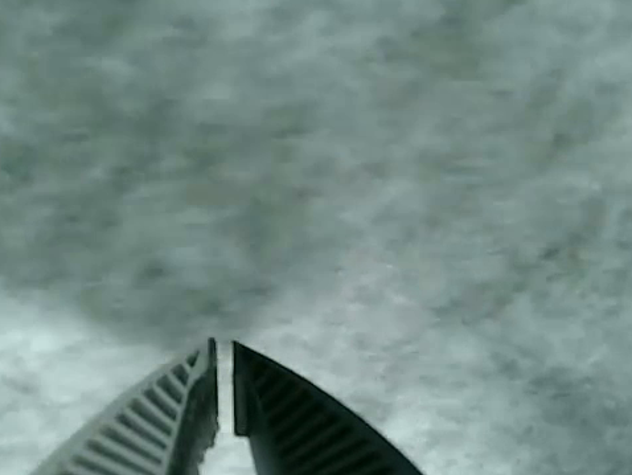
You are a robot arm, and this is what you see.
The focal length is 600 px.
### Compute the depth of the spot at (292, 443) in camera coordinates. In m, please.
Estimated at 0.093 m.

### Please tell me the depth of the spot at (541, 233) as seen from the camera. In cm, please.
Its depth is about 13.5 cm.

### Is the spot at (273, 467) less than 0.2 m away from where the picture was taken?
yes

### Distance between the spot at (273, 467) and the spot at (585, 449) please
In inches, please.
About 5.0 in.

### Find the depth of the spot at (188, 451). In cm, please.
It's roughly 9.5 cm from the lens.

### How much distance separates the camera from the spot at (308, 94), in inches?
4.1 in, roughly.

